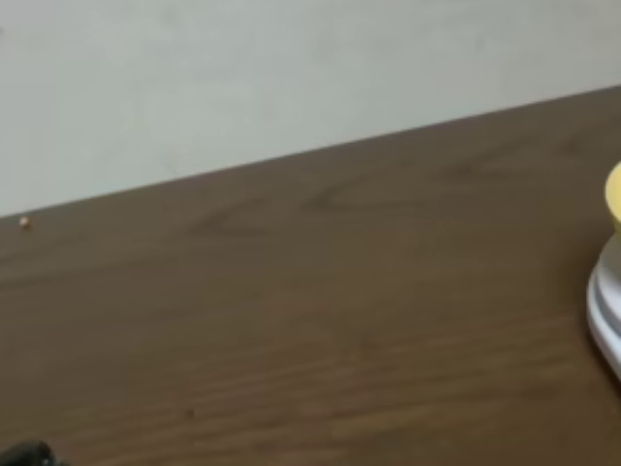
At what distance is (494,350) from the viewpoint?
356mm

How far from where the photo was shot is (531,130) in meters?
0.580

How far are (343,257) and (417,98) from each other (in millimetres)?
212

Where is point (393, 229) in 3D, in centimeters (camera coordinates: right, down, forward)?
(5.9, -0.2, 48.6)

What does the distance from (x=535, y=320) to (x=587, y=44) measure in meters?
0.345

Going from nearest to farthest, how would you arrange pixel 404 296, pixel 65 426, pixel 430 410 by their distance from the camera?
pixel 430 410 → pixel 65 426 → pixel 404 296

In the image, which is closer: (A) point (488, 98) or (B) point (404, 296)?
(B) point (404, 296)

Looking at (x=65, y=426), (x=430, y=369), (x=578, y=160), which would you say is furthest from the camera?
(x=578, y=160)

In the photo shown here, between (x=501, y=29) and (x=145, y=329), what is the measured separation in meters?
0.382

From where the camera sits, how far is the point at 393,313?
403mm

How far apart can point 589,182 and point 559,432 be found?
0.244 m

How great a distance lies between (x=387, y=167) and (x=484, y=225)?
131mm

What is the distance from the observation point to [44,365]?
0.430 meters

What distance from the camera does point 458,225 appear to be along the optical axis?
1.547 ft

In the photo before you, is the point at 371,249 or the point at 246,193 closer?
the point at 371,249

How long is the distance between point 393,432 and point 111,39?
38.8cm

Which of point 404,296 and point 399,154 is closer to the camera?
point 404,296

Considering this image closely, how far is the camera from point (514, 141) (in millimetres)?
570

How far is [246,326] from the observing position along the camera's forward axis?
1.384ft

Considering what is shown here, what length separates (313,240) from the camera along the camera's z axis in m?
0.492

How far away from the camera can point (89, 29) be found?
558 millimetres

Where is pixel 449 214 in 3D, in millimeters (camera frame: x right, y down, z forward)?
(99, -13, 488)

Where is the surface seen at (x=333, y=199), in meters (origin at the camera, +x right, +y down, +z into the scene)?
(0.019, -0.025, 0.542)
